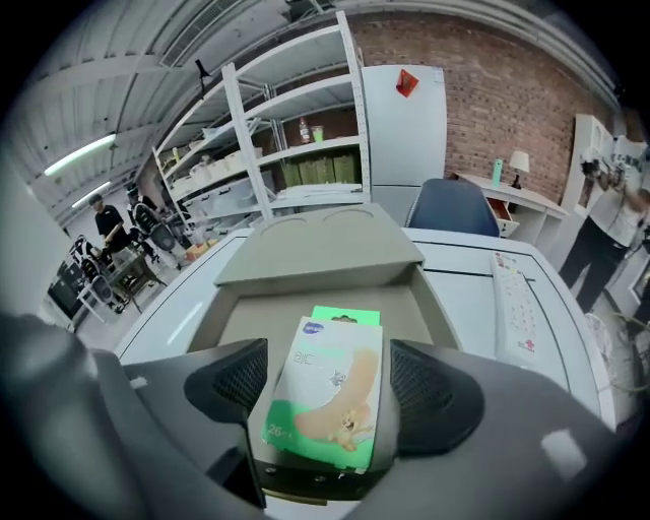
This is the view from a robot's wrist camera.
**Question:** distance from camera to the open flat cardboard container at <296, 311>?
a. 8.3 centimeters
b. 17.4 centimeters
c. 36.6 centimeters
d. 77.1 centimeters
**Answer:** b

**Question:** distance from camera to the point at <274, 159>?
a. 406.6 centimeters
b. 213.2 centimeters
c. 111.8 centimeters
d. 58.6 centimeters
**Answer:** c

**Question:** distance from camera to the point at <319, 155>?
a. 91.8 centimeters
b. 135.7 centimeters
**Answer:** b

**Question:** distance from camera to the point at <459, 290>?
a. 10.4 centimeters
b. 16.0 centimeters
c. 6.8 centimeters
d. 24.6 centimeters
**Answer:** b

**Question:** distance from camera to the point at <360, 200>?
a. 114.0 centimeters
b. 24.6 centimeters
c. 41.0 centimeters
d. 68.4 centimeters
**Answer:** a

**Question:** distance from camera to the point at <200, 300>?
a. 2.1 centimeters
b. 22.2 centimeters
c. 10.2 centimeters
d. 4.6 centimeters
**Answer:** b

